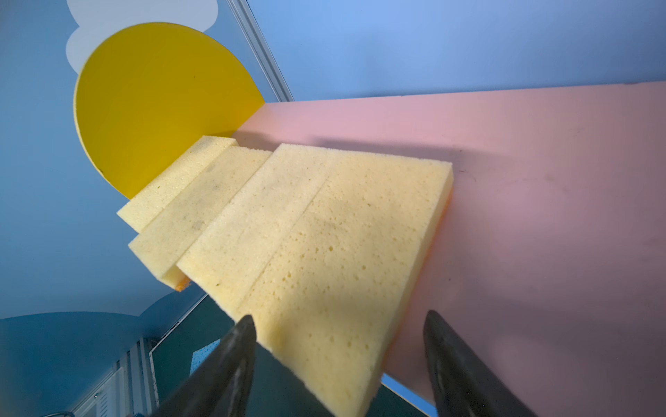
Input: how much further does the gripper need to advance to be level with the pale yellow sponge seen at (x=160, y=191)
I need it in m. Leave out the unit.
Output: 0.145
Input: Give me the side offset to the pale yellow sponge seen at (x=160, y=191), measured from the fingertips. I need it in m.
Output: left: 0.169
